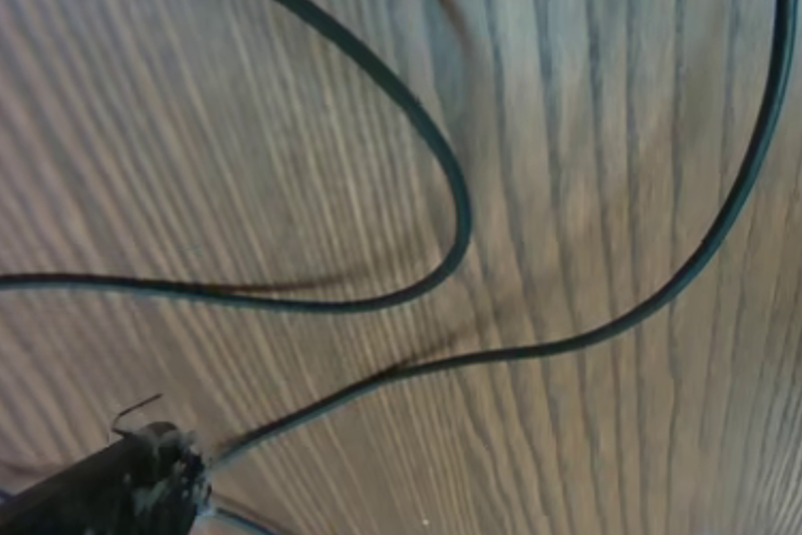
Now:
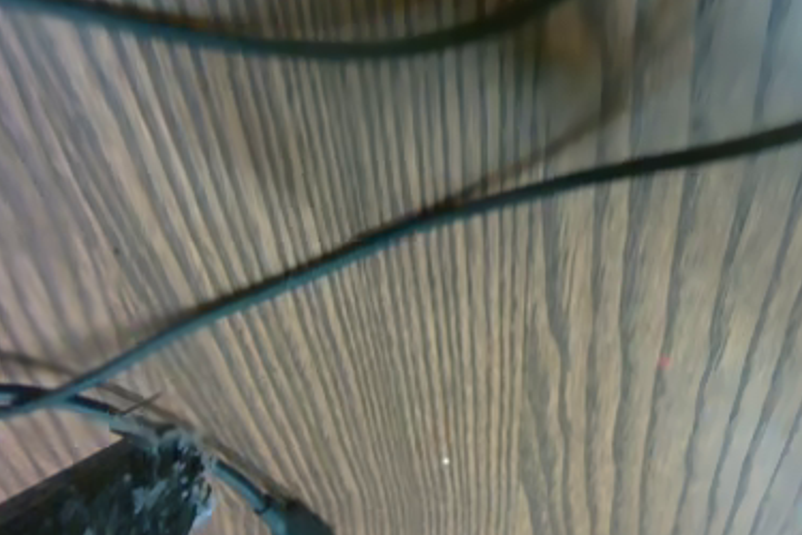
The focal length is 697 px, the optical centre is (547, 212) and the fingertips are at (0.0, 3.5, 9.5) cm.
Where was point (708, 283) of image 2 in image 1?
[574, 402]
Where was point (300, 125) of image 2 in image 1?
[298, 334]
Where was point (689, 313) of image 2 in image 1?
[567, 419]
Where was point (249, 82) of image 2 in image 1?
[266, 317]
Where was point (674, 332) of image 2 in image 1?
[561, 430]
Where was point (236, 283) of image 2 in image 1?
[269, 419]
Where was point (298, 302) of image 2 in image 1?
[309, 429]
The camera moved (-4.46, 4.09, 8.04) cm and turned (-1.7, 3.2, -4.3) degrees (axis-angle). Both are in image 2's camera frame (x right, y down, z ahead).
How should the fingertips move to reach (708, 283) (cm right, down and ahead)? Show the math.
Same point in image 1: (574, 402)
Lens distortion: small
With the camera's turn undone = (574, 402) rotated by (1.7, -3.2, 4.3) degrees = (522, 380)
Disparity in x = 522 - 708 = -186 px
Pixels from centre = 522 - 547 = -25 px
Depth = (focal length * move right - pixels from centre * move ahead) / disparity = (697 * (-4.46) - (-25) * 8.04) / (-186) = (-3108.62 - (-201)) / (-186) = -2907.62 / (-186) = 15.6 cm
Right of the camera = (x - centre x) * depth / focal length = (708 - 547) * 15.6 / 697 = 3.6 cm
Down from the camera = (y - centre y) * depth / focal length = (283 - 212) * 15.6 / 697 = 1.6 cm
Offset = (right, down, depth) - fingertips = (3.6, 1.6, 15.6) - (0.0, 3.5, 9.5) = (3.6, -1.9, 6.1) cm
Would the fingertips close on that exact spot? no
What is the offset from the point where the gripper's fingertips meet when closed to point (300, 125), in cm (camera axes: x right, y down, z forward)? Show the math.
Same point in image 1: (298, 334)
Lens distortion: small
With the camera's turn undone = (298, 334) rotated by (1.7, -3.2, 4.3) degrees = (246, 294)
Disparity in y = 294 - 125 = 169 px
Pixels from centre = 294 - 212 = 82 px
Depth = (focal length * move down - pixels from centre * move ahead) / disparity = (697 * 4.09 - 82 * 8.04) / 169 = (2850.73 - 659.28) / 169 = 2191.45 / 169 = 13.0 cm
Right of the camera = (x - centre x) * depth / focal length = (300 - 547) * 13.0 / 697 = -4.6 cm
Down from the camera = (y - centre y) * depth / focal length = (125 - 212) * 13.0 / 697 = -1.6 cm
Offset = (right, down, depth) - fingertips = (-4.6, -1.6, 13.0) - (0.0, 3.5, 9.5) = (-4.6, -5.1, 3.5) cm
Would the fingertips close on that exact spot? no
